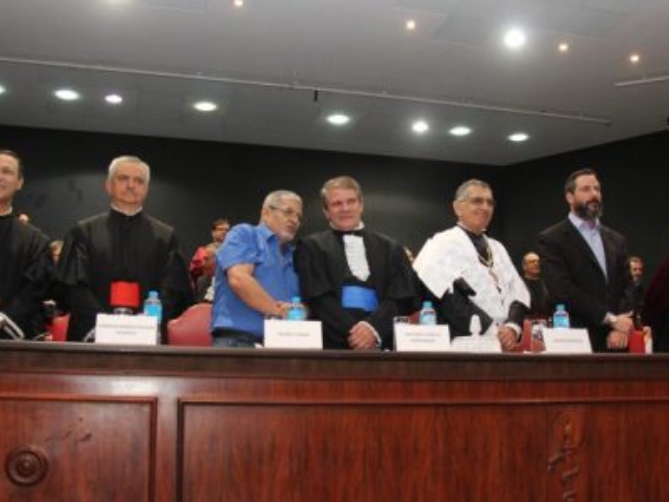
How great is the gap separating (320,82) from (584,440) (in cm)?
487

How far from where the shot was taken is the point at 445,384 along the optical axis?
7.82ft

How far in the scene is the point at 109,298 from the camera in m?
3.23

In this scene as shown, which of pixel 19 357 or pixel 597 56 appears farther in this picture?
pixel 597 56

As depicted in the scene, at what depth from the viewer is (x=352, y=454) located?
2.26m

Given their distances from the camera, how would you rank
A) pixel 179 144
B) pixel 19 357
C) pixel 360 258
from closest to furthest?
pixel 19 357 → pixel 360 258 → pixel 179 144

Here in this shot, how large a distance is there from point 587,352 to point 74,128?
21.6ft

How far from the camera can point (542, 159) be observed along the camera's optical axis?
29.6 feet

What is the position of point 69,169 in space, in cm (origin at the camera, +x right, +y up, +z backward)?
(-263, 81, -812)

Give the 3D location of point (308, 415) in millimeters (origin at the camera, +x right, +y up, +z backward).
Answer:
(-72, -463, -2255)

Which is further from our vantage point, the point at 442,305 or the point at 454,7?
the point at 454,7

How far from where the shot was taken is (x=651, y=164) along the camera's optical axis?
807cm

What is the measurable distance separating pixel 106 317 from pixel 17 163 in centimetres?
139

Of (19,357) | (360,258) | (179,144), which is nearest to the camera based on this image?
(19,357)

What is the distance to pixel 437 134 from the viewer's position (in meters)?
8.21

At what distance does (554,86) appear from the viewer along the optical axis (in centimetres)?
680

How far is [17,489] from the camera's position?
2.06 m

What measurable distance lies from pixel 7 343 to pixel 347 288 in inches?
55.1

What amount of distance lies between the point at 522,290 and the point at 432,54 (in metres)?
3.15

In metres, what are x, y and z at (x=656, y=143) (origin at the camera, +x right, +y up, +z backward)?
(3.32, 1.11, -8.05)

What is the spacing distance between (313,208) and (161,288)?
5.51m

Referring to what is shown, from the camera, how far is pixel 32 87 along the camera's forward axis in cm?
699
